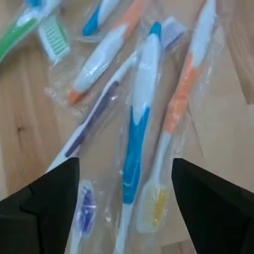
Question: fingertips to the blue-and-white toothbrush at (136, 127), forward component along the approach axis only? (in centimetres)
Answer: 3.9

